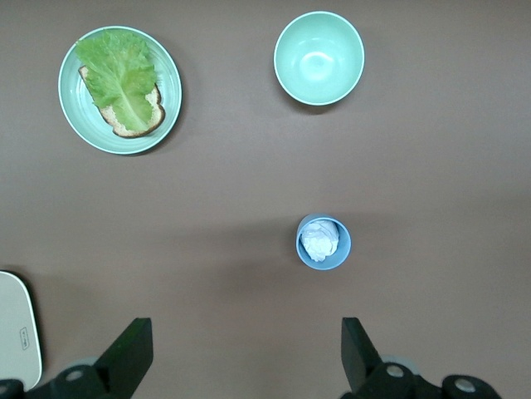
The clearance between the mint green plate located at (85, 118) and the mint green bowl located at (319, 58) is 15.3 cm.
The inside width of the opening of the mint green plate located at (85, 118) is 18.3 cm.
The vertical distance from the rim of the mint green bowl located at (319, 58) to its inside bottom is 3.9 cm.
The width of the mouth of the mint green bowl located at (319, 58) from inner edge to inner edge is 12.4 cm.
